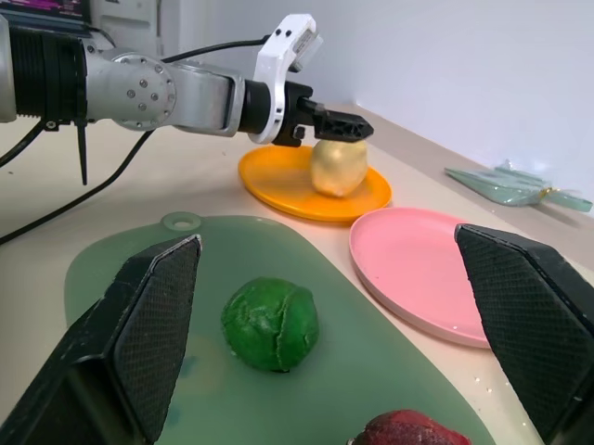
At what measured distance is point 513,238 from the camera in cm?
8.1

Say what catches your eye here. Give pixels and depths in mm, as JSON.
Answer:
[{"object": "pale yellow pear-like toy fruit", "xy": [339, 167], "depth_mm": 440}]

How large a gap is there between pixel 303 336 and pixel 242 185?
26.9 centimetres

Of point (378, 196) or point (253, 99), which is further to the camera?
point (378, 196)

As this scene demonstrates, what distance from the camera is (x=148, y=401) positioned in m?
0.07

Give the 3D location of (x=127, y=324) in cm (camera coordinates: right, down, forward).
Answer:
(-2.7, 1.7, 6.1)

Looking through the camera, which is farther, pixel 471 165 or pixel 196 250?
pixel 471 165

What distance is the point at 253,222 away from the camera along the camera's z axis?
1.253 feet

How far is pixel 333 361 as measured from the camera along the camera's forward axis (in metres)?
0.25

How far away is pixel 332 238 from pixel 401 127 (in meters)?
0.54

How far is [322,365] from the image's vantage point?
24.5cm

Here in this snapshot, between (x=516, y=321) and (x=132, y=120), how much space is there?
28.4cm

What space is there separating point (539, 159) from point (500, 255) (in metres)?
0.67

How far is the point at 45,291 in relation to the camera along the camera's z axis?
10.26 inches

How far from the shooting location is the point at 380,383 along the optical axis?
0.789 ft

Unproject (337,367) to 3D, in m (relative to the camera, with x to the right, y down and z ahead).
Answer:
(0.030, 0.098, 0.246)

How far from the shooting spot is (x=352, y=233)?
36.8cm

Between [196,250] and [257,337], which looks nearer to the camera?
[196,250]
